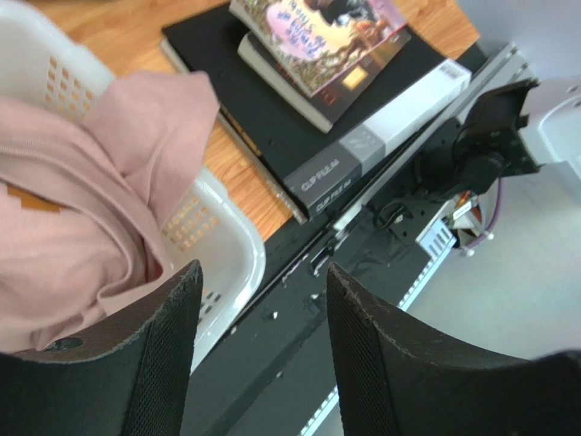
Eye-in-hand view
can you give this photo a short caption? a robot gripper hovers over a cluttered desk with books and a basket of pink cloth.
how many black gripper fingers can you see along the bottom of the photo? two
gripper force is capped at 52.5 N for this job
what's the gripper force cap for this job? 52.5 N
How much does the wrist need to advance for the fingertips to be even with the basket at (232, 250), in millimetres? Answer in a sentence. For the fingertips to be even with the basket at (232, 250), the arm must advance 89 millimeters.
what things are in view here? pink cloth, a white plastic basket, books, a long black and white box, a wooden surface, some cables and two gripper fingers
